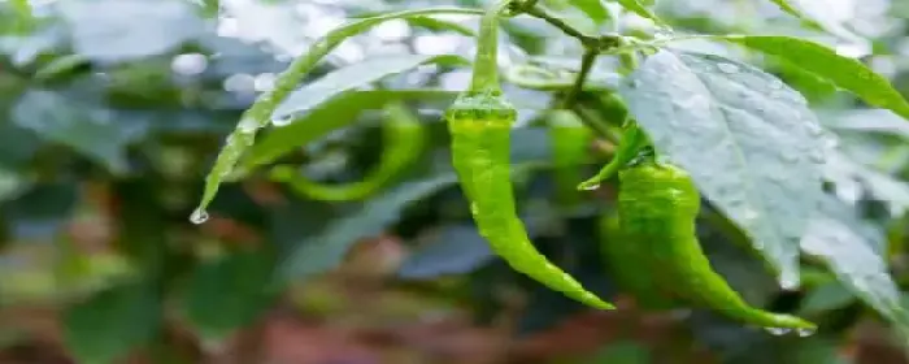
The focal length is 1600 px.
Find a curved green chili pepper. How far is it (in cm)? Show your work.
Position in the image: (678, 243)
Edges: (621, 170), (766, 326)
Apparent span = sqrt((766 - 621)^2 + (326 - 170)^2) = 213 px
True span ≈ 5.8 cm
Distance = focal length * true span / apparent span = 1600 * 5.8 / 213 = 43.6 cm
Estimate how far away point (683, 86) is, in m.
0.39
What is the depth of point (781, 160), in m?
0.38
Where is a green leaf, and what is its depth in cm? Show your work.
Position in the image: (286, 89)
Edges: (190, 216), (462, 8)
Apparent span = sqrt((462 - 190)^2 + (216 - 8)^2) = 342 px
True span ≈ 8.6 cm
Distance = focal length * true span / apparent span = 1600 * 8.6 / 342 = 40.2 cm
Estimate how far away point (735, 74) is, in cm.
40.7
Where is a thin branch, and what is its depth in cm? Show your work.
Position in the image: (561, 25)
Edges: (521, 8), (599, 44)
Apparent span = sqrt((599 - 521)^2 + (44 - 8)^2) = 86 px
True span ≈ 2.3 cm
Distance = focal length * true span / apparent span = 1600 * 2.3 / 86 = 42.8 cm
